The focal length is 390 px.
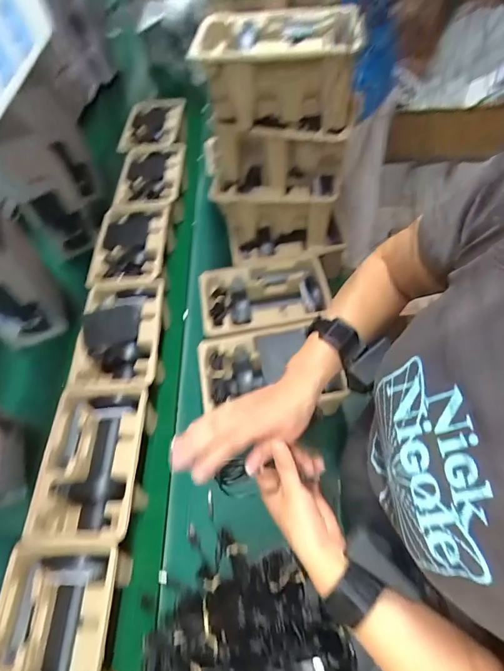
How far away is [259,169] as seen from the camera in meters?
0.746

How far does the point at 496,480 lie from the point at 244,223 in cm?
64.4

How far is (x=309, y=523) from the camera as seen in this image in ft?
1.284

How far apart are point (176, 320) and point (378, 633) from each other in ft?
2.092

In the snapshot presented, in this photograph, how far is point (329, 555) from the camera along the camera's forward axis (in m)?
0.373

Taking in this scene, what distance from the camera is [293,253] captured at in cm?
75.7

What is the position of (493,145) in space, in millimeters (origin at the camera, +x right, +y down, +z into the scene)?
(976, -768, 1565)

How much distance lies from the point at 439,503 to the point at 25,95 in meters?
1.043

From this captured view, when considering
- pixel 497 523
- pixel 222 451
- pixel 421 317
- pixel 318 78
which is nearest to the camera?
pixel 497 523

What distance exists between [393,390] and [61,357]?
0.779 m

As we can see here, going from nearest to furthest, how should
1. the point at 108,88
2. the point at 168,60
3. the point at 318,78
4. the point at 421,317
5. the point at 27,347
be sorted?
the point at 421,317, the point at 318,78, the point at 27,347, the point at 168,60, the point at 108,88

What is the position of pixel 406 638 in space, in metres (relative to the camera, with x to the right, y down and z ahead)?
(0.138, 0.271, 0.345)

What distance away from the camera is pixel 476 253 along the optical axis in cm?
29.2

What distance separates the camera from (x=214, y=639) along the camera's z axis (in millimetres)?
475

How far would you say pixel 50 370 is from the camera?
867mm

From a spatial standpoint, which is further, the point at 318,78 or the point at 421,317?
the point at 318,78

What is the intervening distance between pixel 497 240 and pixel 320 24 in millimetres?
508

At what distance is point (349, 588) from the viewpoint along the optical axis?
35.2 cm

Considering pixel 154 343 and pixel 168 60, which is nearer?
pixel 154 343

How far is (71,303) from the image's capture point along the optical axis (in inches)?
34.19

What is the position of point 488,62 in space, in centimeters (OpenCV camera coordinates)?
(83.5, -96.3, 136.4)

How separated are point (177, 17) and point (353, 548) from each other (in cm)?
146.4

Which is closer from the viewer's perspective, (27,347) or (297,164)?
(297,164)
